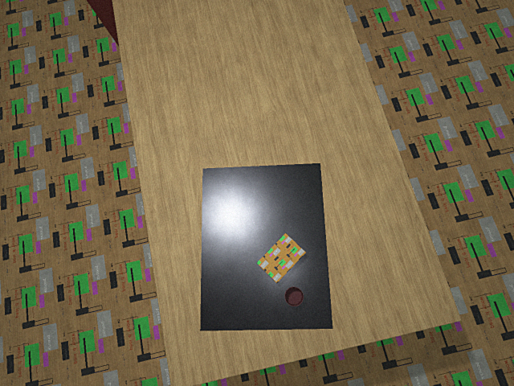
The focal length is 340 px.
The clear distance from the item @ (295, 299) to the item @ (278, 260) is 37 millimeters.
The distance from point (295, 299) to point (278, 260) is 141 millimeters.
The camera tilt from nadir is 15 degrees.
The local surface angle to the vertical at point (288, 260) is 90 degrees.
